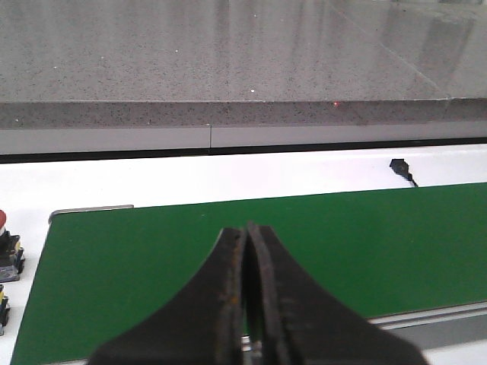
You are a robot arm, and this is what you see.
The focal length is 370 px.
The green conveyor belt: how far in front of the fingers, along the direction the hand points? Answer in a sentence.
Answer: Looking down the gripper's axis, the fingertips are behind the green conveyor belt by 21.9 cm.
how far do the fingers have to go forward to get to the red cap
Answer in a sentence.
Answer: Measured along the approach axis, the fingertips are short of the red cap by 23.0 cm.
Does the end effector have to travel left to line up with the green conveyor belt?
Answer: No.
